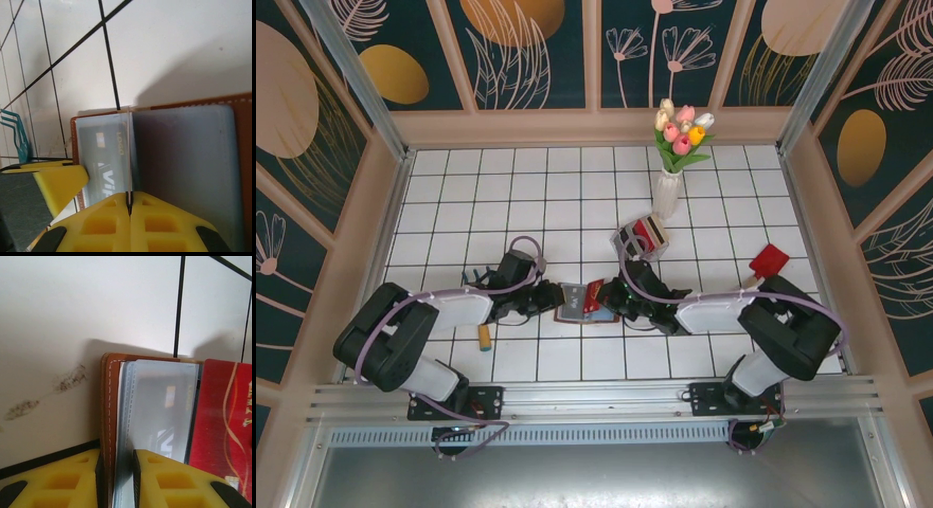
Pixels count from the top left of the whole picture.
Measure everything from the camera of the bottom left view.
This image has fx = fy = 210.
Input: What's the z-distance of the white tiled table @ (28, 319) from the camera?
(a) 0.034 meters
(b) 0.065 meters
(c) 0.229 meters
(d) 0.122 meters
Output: b
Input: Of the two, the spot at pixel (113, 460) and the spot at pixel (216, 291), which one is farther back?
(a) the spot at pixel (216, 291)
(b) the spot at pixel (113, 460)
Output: a
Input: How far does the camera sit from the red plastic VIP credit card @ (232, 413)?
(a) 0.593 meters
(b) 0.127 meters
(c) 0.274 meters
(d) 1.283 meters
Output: b
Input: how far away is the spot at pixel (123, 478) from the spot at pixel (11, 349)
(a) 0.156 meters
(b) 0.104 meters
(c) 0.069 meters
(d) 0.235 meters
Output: c
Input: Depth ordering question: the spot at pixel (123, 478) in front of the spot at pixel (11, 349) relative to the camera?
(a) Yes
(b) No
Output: b
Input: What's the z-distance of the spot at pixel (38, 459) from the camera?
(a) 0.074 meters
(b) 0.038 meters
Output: a
